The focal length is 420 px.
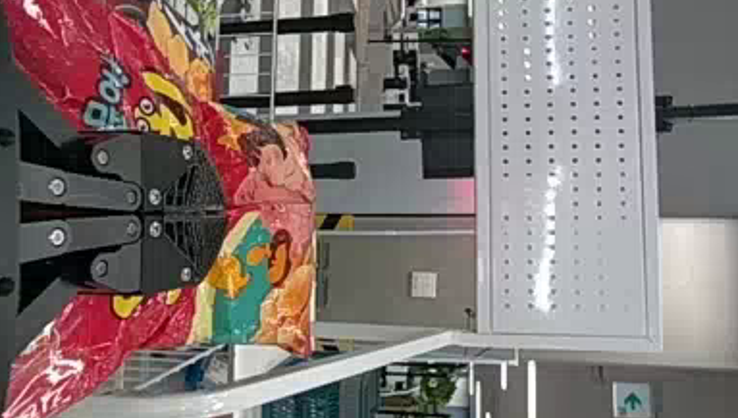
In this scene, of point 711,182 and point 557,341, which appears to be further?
point 711,182

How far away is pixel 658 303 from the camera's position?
1.449 ft

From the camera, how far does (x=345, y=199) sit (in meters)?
2.162

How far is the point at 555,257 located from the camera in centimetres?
45.7

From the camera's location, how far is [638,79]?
462mm

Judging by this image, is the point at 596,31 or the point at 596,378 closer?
the point at 596,31

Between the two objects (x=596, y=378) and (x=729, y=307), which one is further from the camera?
(x=596, y=378)

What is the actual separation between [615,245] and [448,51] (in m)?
6.603

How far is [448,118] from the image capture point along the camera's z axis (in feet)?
4.483

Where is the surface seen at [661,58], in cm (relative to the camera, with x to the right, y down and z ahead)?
(176.1, -90.4, 249.7)

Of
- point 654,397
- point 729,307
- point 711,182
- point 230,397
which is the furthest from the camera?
point 654,397

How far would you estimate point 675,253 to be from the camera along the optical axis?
190.1 cm

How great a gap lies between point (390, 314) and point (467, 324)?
1.231 feet

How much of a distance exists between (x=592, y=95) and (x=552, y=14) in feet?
0.348

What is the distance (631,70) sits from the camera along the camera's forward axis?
0.464m

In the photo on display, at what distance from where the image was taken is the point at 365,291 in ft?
6.955

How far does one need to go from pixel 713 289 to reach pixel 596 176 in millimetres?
1947

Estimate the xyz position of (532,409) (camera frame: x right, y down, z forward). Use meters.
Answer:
(1.088, 1.332, 2.758)

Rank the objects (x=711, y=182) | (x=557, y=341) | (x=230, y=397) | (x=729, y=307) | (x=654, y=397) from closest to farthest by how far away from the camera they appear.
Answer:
(x=230, y=397), (x=557, y=341), (x=729, y=307), (x=711, y=182), (x=654, y=397)

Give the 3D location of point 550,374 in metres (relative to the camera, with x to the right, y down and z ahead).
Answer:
(1.204, 1.103, 2.764)

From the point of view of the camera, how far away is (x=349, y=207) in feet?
7.069

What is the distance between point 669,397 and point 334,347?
2140mm

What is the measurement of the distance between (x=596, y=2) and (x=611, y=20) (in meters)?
0.027
